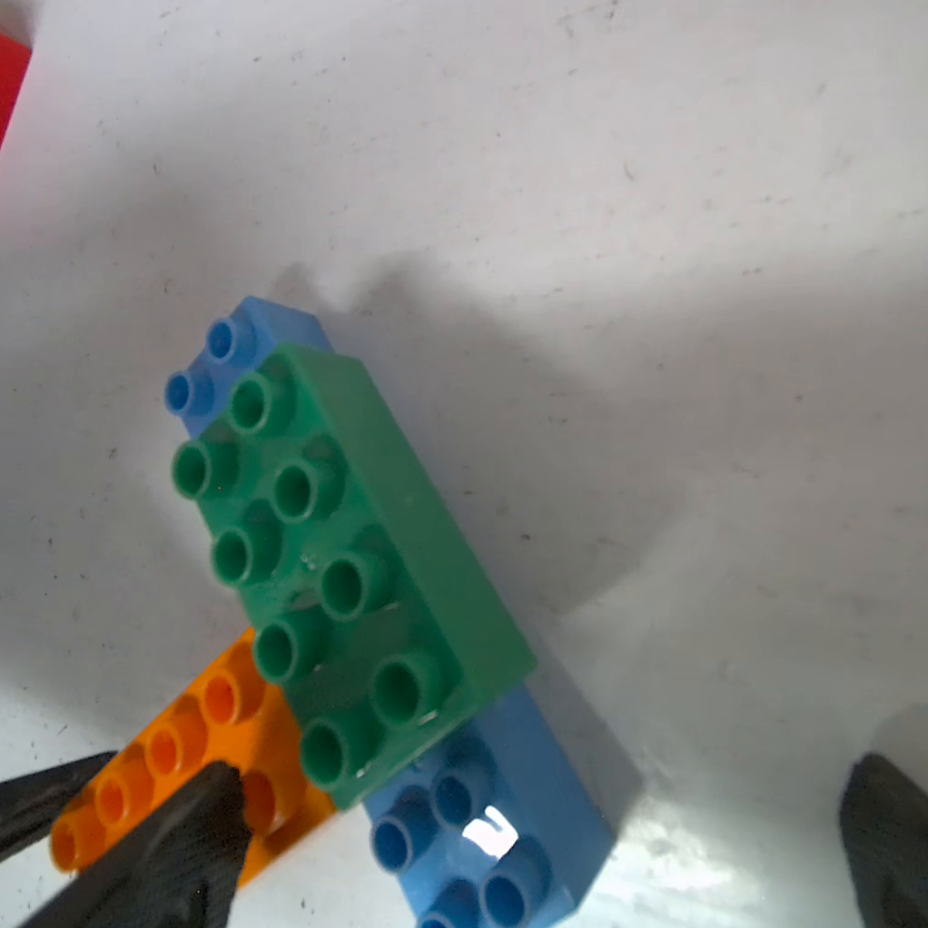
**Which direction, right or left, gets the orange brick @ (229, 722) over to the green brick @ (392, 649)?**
Right

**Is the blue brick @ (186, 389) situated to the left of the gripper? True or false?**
True

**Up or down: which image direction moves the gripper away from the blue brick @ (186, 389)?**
Down

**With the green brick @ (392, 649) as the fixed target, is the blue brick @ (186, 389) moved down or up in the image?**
Down

